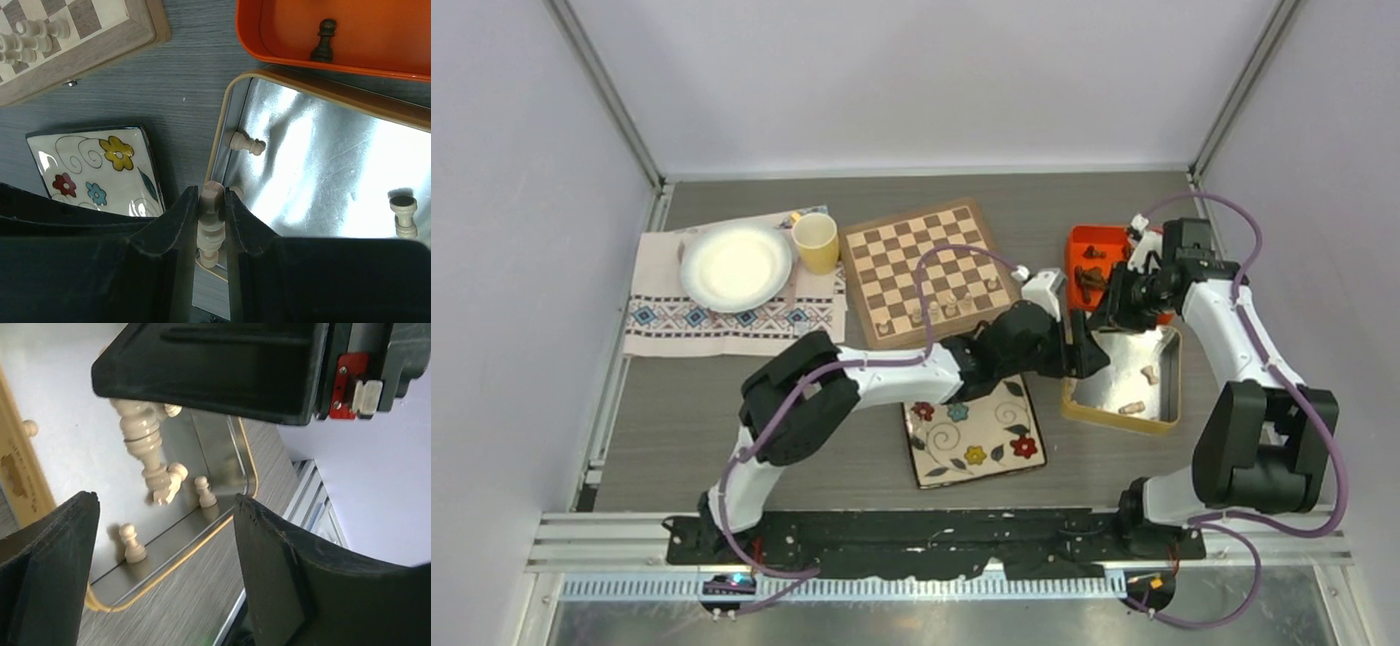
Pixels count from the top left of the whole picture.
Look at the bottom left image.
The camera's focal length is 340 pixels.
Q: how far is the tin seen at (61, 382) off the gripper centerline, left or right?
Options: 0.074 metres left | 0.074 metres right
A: 0.074 metres left
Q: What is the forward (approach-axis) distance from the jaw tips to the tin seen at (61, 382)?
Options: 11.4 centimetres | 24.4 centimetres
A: 11.4 centimetres
